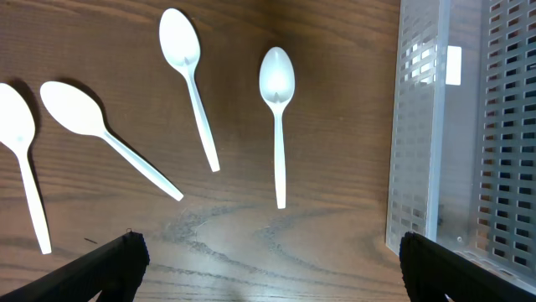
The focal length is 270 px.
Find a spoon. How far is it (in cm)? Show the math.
Location: (276, 76)
Opposite edges: (276, 47), (276, 200)
Span in pixels = 200 - 47 = 153 px
Actual span ~ 16.2 cm
Distance = focal length * actual span / span in pixels = 270 * 16.2 / 153 = 28.6 cm
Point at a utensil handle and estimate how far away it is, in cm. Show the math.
Location: (146, 169)
Opposite edges: (104, 134), (181, 198)
Span in pixels = sqrt((181 - 104)**2 + (198 - 134)**2) = 100 px
Actual span ~ 10.1 cm
Distance = focal length * actual span / span in pixels = 270 * 10.1 / 100 = 27.3 cm
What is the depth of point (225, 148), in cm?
29.1
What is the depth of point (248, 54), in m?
0.294
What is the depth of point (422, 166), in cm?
24.9
